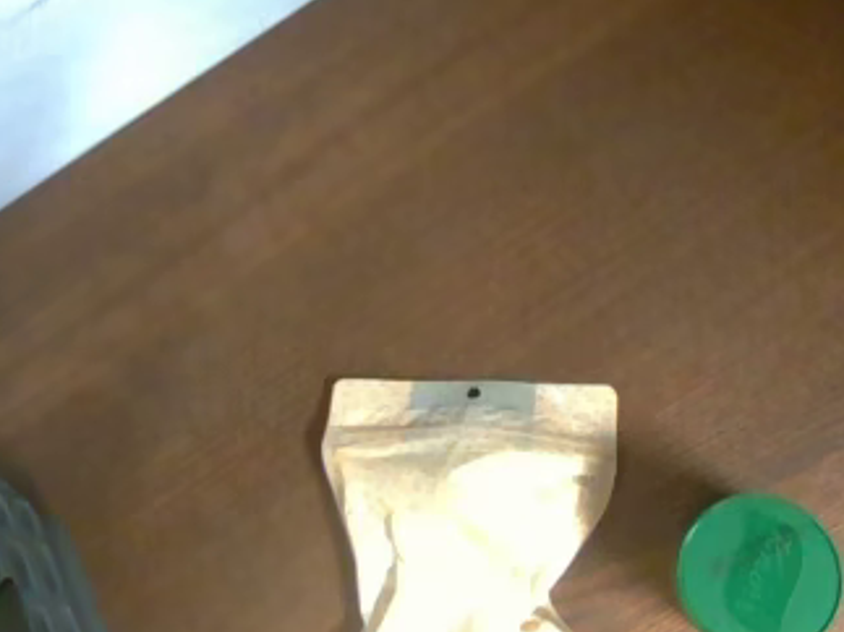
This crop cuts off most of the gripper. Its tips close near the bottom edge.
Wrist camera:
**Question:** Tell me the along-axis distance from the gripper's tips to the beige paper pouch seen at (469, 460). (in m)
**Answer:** 0.289

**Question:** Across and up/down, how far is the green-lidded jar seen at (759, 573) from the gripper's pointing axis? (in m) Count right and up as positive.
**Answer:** 0.113, -0.170

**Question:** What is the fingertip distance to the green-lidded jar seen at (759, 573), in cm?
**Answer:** 28.6

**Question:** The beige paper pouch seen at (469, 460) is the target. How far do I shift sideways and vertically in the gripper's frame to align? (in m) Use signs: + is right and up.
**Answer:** -0.008, -0.176

